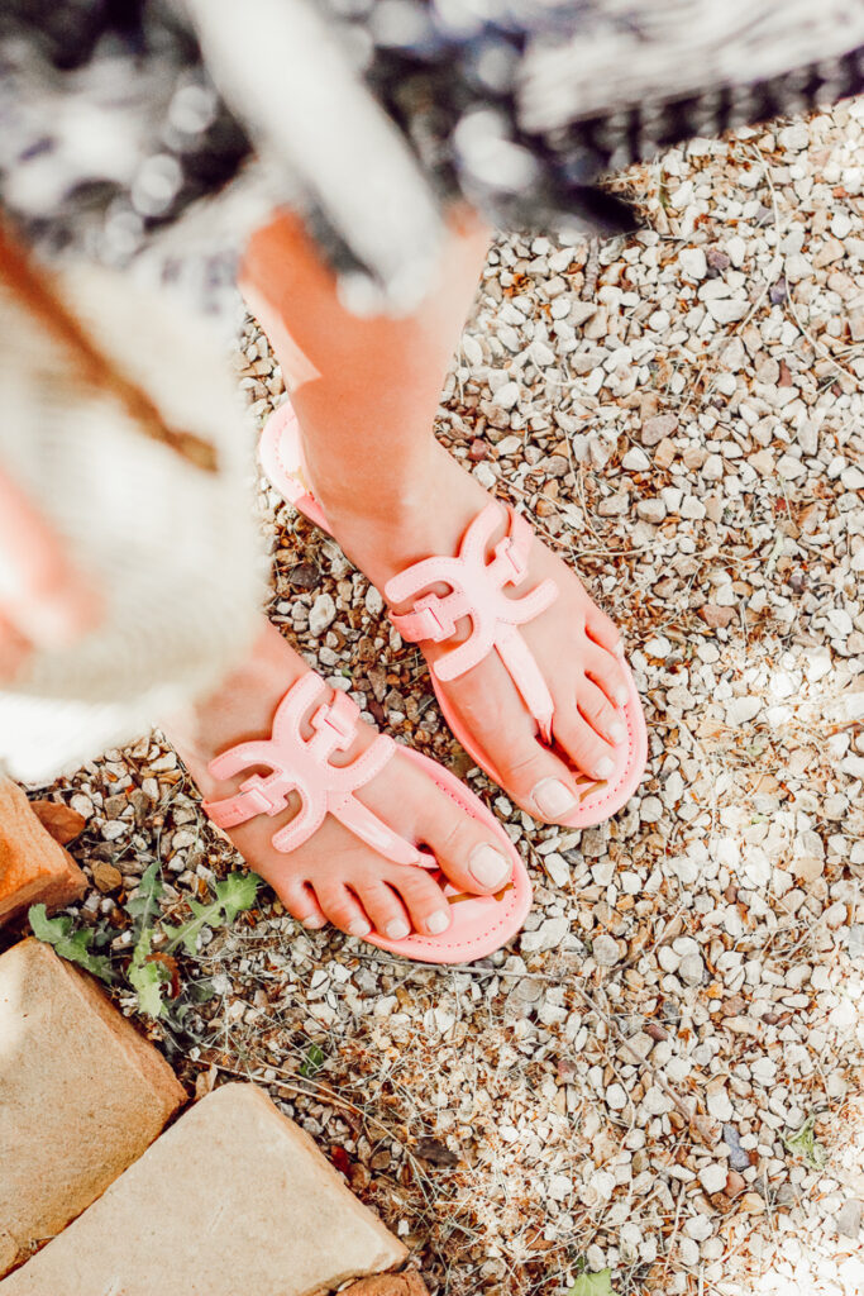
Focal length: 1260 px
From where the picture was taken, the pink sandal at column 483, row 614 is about 56.2 centimetres away.
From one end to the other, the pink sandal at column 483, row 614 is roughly 23.5 centimetres.
